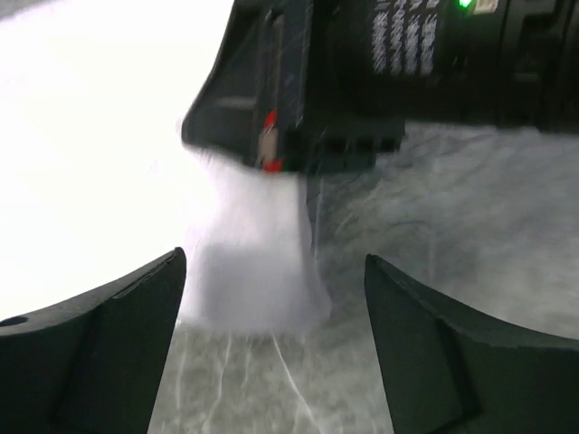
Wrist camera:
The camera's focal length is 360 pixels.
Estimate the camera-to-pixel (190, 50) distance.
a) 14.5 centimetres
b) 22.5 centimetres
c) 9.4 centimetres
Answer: b
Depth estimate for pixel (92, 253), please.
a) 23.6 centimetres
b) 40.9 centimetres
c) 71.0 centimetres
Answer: a
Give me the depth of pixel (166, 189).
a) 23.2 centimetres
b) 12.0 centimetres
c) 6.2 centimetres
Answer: a
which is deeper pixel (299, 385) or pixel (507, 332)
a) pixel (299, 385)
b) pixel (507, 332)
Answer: a
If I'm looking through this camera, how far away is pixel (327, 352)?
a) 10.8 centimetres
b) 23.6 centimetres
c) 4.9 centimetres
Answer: b
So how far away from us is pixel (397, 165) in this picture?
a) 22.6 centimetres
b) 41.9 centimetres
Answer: a
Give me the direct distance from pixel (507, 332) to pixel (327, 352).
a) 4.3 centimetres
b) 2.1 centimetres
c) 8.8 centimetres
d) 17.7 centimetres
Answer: d
